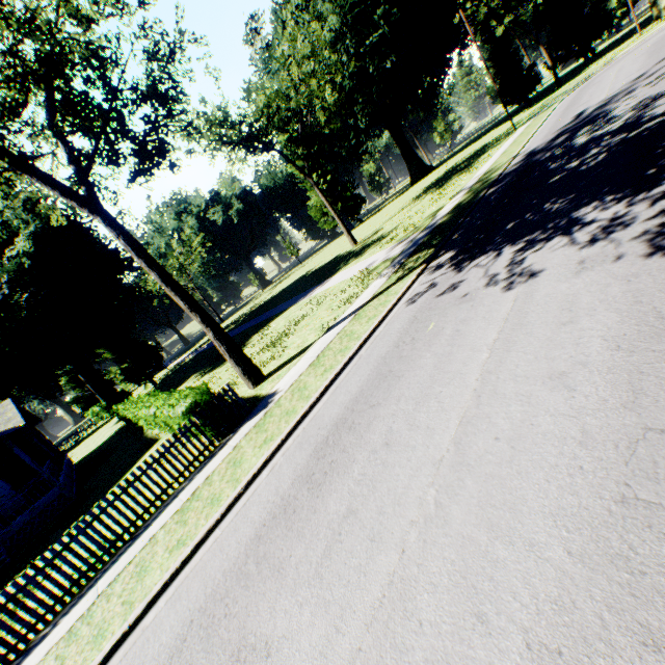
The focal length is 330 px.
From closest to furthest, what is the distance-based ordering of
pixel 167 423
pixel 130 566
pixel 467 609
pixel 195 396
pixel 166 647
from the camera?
pixel 467 609
pixel 166 647
pixel 130 566
pixel 195 396
pixel 167 423

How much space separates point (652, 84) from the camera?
49.8ft

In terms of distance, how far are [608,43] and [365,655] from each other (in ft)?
320

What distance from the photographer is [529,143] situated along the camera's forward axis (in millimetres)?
22281

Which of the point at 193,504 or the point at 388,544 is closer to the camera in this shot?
the point at 388,544

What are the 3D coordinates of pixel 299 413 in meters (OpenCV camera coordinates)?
(-0.84, 2.07, 8.55)

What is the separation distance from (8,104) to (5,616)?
19.3m

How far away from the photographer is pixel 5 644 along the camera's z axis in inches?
279

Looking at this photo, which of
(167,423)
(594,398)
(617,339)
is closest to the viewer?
(594,398)

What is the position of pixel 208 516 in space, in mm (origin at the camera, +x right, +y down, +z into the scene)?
(-2618, 3889, 7012)

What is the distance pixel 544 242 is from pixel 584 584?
7.82 metres

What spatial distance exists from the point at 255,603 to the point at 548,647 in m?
3.61

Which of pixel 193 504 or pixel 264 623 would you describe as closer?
pixel 264 623

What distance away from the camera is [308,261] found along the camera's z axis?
6906 cm

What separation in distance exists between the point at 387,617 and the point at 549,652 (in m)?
1.47

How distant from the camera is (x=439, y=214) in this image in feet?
66.4

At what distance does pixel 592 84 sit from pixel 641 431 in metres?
37.1

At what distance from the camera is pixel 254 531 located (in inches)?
231

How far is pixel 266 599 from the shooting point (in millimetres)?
4477

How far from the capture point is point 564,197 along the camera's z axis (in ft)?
33.0

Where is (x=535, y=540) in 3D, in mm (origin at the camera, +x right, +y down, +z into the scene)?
(1912, 1960, 3129)

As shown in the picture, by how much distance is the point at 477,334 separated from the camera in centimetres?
672

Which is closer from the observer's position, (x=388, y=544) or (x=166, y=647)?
(x=388, y=544)
